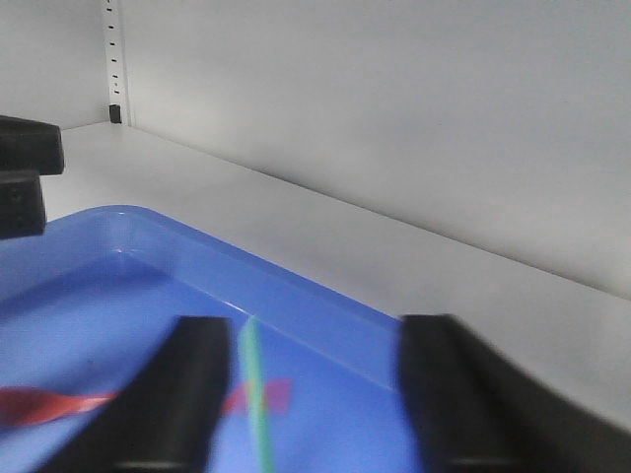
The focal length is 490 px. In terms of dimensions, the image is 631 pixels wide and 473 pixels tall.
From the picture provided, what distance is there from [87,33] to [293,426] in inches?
21.35

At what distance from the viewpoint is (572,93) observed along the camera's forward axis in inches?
13.88

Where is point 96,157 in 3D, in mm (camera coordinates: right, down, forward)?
(-238, -70, 532)

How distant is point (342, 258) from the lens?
387 millimetres

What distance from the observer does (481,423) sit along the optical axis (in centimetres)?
7.4

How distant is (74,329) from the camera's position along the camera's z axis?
28.6 cm

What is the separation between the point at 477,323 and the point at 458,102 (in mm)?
181

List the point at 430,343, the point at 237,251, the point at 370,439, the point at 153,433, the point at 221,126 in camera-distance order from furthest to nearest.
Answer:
the point at 221,126 → the point at 237,251 → the point at 370,439 → the point at 430,343 → the point at 153,433

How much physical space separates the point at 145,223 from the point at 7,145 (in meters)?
0.155

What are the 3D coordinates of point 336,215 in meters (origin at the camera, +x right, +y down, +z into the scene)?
(0.020, -0.006, 0.455)

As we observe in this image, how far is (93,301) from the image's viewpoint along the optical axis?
1.016ft

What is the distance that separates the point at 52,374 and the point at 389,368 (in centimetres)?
17.7

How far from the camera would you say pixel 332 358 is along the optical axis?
0.923 feet

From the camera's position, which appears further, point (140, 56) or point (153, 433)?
point (140, 56)

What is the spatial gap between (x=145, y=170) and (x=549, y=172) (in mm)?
383

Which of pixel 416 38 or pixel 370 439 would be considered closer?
pixel 370 439

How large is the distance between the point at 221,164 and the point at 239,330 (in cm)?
28.7

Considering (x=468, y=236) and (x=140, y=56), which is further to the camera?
(x=140, y=56)

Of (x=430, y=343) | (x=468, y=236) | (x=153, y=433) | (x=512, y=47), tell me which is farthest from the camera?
(x=468, y=236)

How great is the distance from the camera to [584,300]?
36.6cm

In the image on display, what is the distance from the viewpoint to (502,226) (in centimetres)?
41.4

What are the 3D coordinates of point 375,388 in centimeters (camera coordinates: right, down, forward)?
(3.2, 9.1, 26.4)

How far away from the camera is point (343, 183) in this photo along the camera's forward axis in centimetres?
48.9
